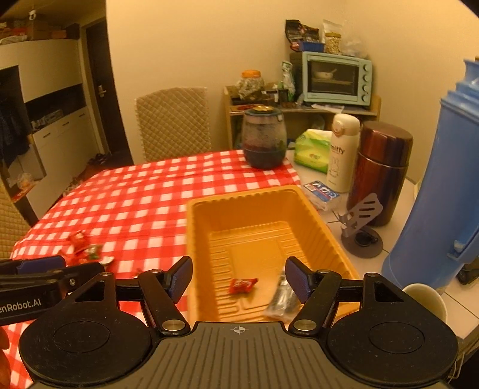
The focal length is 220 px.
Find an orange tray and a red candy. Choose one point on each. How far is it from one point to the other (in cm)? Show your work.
Orange tray: pixel (239, 194), depth: about 41.3 cm
Red candy: pixel (242, 285), depth: about 30.7 cm
Gap in the image plane: about 13.4 cm
Depth gap = 41.3 - 30.7 = 10.6 cm
Distance = sqrt(gap in the image plane^2 + depth gap^2) = sqrt(13.4^2 + 10.6^2) = 17.1 cm
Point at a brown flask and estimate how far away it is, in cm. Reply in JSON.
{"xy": [380, 171], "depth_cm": 34.5}
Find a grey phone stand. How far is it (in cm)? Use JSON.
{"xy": [362, 221], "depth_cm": 33.7}
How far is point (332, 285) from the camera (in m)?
0.081
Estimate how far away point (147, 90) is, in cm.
125.0
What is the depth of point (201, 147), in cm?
128.3
